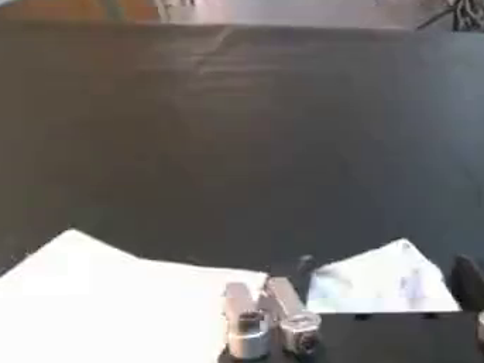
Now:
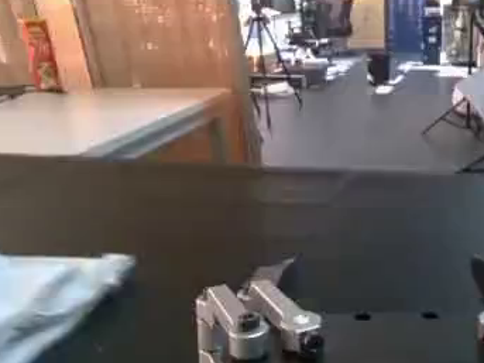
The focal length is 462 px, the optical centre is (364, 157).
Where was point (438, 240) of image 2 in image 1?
[328, 114]
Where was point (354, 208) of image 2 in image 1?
[227, 72]
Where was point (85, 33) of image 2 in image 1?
out of view
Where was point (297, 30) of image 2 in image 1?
out of view
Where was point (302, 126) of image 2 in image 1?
out of view
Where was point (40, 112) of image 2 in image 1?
out of view
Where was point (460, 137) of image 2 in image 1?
out of view
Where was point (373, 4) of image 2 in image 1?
out of view
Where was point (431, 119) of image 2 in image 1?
out of view
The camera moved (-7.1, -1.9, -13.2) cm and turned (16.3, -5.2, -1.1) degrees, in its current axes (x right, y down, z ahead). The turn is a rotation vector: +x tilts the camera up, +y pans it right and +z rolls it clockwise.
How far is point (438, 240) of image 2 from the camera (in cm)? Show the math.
Match in image 1: (328, 114)
Lens distortion: small
With the camera's turn undone = (328, 114) rotated by (-16.3, 5.2, 1.1) degrees = (370, 246)
Disparity in x = 370 - 438 = -68 px
Pixels from centre = 370 - 364 = 6 px
Depth = (focal length × move right - pixels from centre × move ahead) / disparity = (462 × (-7.1) - 6 × (-13.2)) / (-68) = (-3280.2 - (-79.2)) / (-68) = -3201 / (-68) = 47.1 cm
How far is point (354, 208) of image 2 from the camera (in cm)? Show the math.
Match in image 1: (227, 72)
Lens distortion: small
With the camera's turn undone = (227, 72) rotated by (-16.3, 5.2, 1.1) degrees = (273, 203)
Disparity in x = 273 - 354 = -81 px
Pixels from centre = 273 - 364 = -91 px
Depth = (focal length × move right - pixels from centre × move ahead) / disparity = (462 × (-7.1) - (-91) × (-13.2)) / (-81) = (-3280.2 - 1201.2) / (-81) = -4481.4 / (-81) = 55.3 cm
